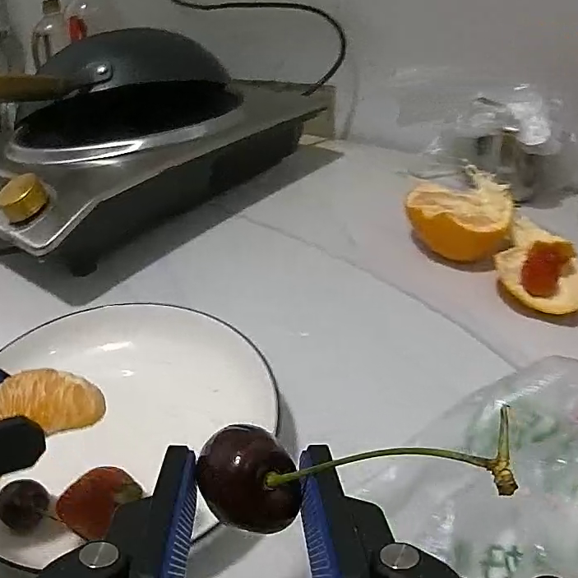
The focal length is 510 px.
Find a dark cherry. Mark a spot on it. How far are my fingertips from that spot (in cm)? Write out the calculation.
Where the fingertips would meet: at (249, 465), depth ≈ 12.9 cm
Dark cherry: at (237, 458), depth ≈ 11.2 cm
Ahead = object depth − fingertip depth = 11.2 − 12.9 = -1.7 cm
Right of the fingertips ≈ -0.3 cm
Down from the fingertips ≈ -0.7 cm
Distance = √(ahead² + right² + down²) = √((-1.7)² + (-0.3)² + (-0.7)²) = 1.9 cm
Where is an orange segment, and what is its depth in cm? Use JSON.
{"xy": [460, 224], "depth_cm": 36.0}
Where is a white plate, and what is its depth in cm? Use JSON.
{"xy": [173, 372], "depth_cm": 30.1}
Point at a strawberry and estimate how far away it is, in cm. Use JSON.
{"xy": [86, 506], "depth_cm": 20.2}
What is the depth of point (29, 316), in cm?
37.8
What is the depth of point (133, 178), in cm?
37.6
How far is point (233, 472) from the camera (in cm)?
11.0
